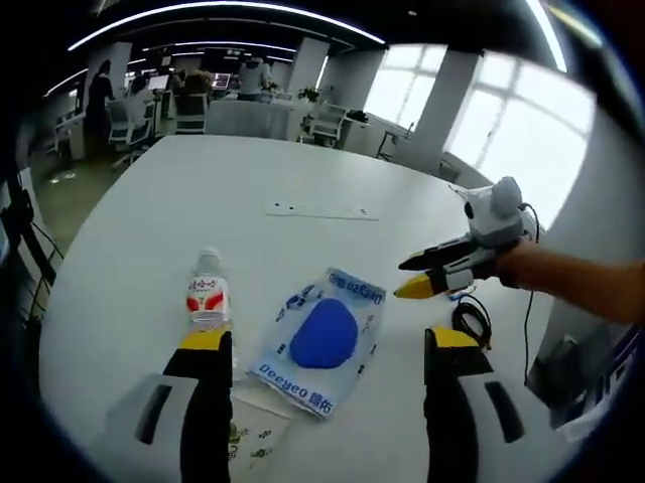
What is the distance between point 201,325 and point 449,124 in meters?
3.131

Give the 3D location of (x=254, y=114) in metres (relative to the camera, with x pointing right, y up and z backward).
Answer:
(-0.368, 0.623, -0.877)

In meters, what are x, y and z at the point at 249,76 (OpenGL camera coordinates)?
(-0.929, 1.910, -1.821)

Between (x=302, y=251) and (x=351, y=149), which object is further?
(x=351, y=149)

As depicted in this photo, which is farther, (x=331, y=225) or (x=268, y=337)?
(x=331, y=225)

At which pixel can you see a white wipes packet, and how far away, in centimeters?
(323, 340), 24.4 centimeters

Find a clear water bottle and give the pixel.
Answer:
(207, 299)

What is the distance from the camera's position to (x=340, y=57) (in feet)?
15.025

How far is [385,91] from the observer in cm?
332.8

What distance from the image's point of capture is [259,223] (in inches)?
15.59

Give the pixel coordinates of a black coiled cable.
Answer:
[472,318]

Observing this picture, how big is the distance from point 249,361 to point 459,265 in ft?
0.866

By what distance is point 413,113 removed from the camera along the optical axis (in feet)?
9.287

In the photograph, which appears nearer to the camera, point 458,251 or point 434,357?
point 434,357

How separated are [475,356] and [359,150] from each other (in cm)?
361.3

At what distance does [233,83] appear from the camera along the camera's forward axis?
2.261 m

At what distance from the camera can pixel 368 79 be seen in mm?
3679

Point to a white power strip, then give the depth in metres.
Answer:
(320, 210), 0.498 metres

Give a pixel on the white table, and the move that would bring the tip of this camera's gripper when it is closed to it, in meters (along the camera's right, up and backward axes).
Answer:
(150, 231), offset (-0.321, 0.064, -0.161)

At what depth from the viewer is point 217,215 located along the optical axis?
0.375m

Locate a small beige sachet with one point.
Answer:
(247, 431)

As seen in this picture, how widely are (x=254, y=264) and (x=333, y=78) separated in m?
6.701

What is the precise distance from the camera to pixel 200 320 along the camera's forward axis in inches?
6.88
